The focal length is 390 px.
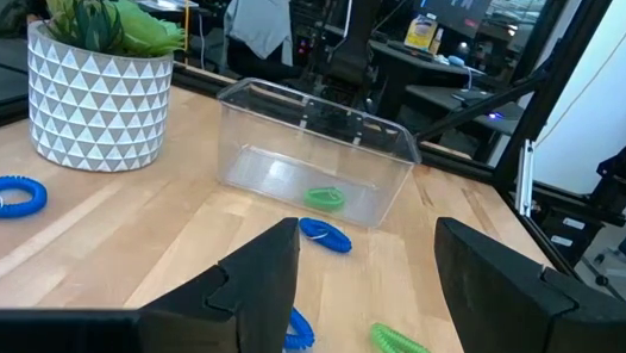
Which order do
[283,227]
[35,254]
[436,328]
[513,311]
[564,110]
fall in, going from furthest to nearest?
[564,110], [436,328], [35,254], [283,227], [513,311]

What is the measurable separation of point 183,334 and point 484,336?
6.3cm

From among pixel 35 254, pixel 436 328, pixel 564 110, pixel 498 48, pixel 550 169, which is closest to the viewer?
pixel 35 254

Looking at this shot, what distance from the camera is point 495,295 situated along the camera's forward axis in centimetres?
7.3

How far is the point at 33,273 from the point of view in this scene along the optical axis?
28.2 cm

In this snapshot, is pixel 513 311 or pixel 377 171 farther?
pixel 377 171

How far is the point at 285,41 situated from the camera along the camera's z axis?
284.8 centimetres

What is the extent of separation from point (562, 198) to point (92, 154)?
82.4 cm

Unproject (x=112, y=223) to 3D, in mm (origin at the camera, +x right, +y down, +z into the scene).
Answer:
(-177, 41, 351)

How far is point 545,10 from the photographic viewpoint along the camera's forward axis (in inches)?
138.51

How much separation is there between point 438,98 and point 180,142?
2.843 ft

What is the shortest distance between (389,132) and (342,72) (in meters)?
0.18

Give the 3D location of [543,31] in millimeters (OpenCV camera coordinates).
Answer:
(2249, -1414, 3583)

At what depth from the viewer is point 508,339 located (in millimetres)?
69

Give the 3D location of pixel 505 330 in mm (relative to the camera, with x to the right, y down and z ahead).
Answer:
(36, 29, 70)

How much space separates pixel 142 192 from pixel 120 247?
0.289ft

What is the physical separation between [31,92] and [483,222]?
60.3 cm

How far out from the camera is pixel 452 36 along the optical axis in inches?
58.74

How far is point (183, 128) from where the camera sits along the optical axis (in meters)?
0.58

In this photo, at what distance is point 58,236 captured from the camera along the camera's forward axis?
0.32 metres

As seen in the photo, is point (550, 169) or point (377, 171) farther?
point (550, 169)

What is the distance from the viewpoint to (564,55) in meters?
0.64

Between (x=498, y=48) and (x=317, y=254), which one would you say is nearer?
(x=317, y=254)
